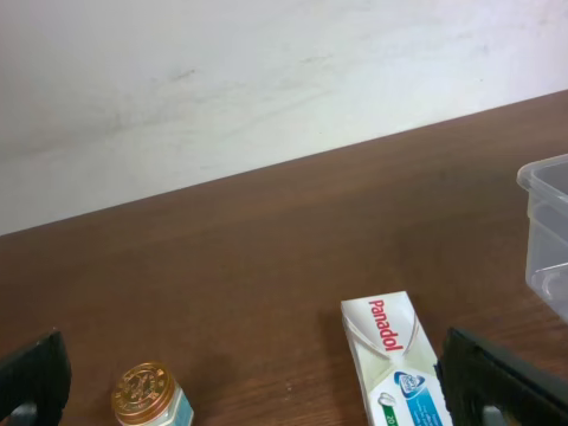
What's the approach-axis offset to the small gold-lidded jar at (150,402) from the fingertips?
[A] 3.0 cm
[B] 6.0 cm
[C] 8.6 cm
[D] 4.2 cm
[C]
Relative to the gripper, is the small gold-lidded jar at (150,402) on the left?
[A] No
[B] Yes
[B]
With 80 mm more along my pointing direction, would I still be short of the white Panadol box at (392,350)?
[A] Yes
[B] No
[A]
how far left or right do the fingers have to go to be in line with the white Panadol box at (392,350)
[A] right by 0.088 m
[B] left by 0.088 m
[A]
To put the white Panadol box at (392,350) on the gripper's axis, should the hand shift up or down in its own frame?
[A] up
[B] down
[B]
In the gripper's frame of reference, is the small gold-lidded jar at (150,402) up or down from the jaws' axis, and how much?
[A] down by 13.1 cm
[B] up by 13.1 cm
[A]
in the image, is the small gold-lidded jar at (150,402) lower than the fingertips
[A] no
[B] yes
[B]
